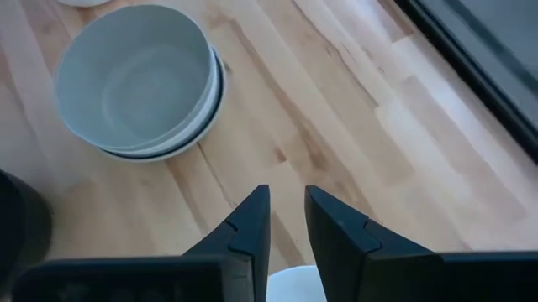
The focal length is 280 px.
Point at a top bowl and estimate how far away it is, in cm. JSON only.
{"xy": [133, 71], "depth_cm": 32.1}
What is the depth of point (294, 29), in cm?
39.5
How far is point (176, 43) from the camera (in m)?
0.303
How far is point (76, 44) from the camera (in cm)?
27.2
